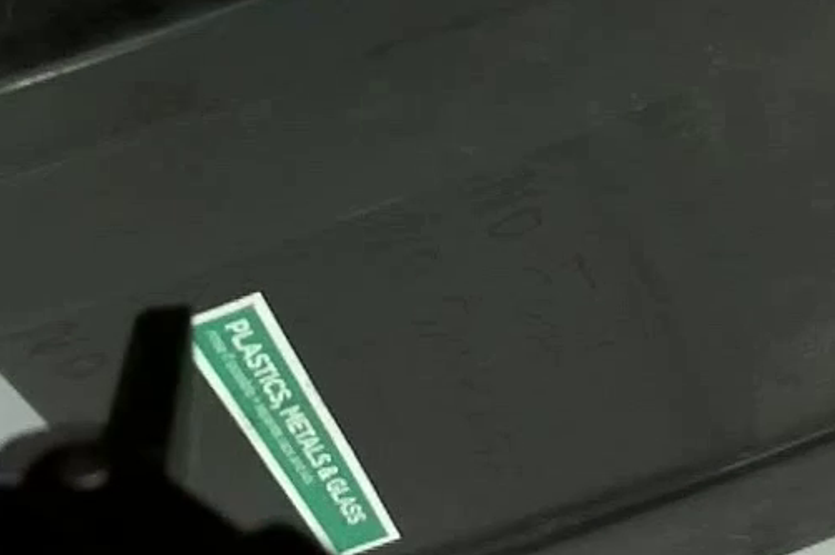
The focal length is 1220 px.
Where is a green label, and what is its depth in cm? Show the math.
Location: (291, 422)
Edge pixels: (255, 451), (328, 408)
Span in the image = sqrt((328 - 255)^2 + (451 - 408)^2) = 85 px
Actual span: about 3.3 cm
Depth = focal length * actual span / span in the image = 1220 * 3.3 / 85 = 47.4 cm
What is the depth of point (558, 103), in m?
0.364
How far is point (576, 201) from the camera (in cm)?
39.8
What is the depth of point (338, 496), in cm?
49.4
